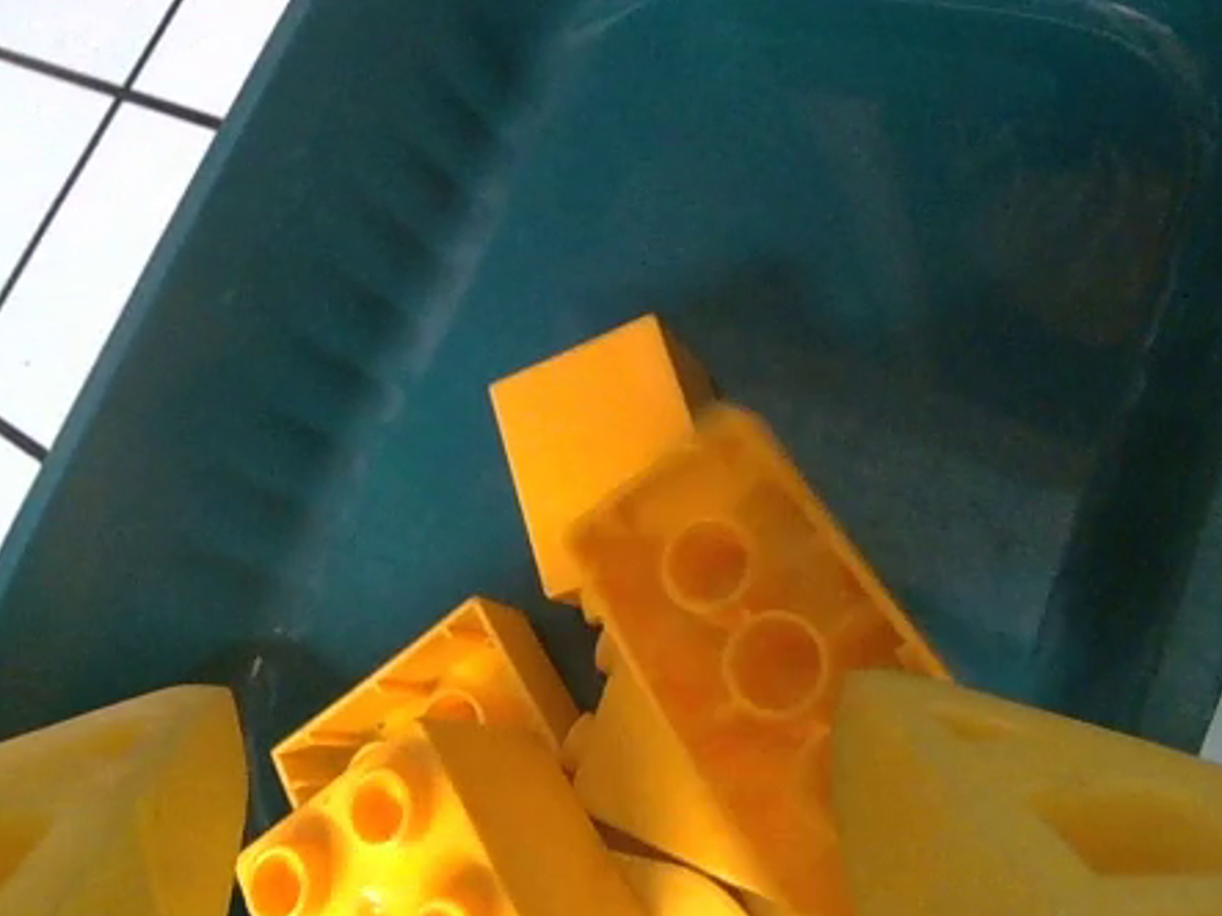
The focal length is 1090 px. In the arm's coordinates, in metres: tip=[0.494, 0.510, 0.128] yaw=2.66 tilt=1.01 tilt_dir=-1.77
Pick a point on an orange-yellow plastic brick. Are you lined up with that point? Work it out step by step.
Orange-yellow plastic brick: at (583, 417)
Spot straight below the gripper: (717, 791)
Error right in the image ≈ -0.019 m
Error up in the image ≈ 0.059 m
Image right, in the arm's axes = (cos(yaw), sin(yaw)) = (cos(2.66), sin(2.66)) = (-0.886, 0.463)
Image up, in the arm's axes = (-sin(yaw), cos(yaw)) = (-0.463, -0.886)
Move = error right × image right + error up × image up = -0.019 × (-0.886, 0.463) + 0.059 × (-0.463, -0.886) = (-0.010, -0.061) m
New position = tip + move = (0.494, 0.510) + (-0.010, -0.061) = (0.484, 0.449) m
Distance to move = √((-0.010)² + (-0.061)²) = 0.062 m
Lined up (within 0.02 m)? 0.062 ≥ 0.02, so no
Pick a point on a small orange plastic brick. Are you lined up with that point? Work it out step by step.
Small orange plastic brick: at (448, 862)
Spot straight below the gripper: (717, 791)
Error right in the image ≈ -0.026 m
Error up in the image ≈ -0.008 m
Image right, in the arm's axes = (cos(yaw), sin(yaw)) = (cos(2.66), sin(2.66)) = (-0.886, 0.463)
Image up, in the arm's axes = (-sin(yaw), cos(yaw)) = (-0.463, -0.886)
Move = error right × image right + error up × image up = -0.026 × (-0.886, 0.463) + (-0.008) × (-0.463, -0.886) = (0.027, -0.005) m
New position = tip + move = (0.494, 0.510) + (0.027, -0.005) = (0.521, 0.505) m
Distance to move = √(0.027² + (-0.005)²) = 0.027 m
Lined up (within 0.02 m)? 0.027 ≥ 0.02, so no
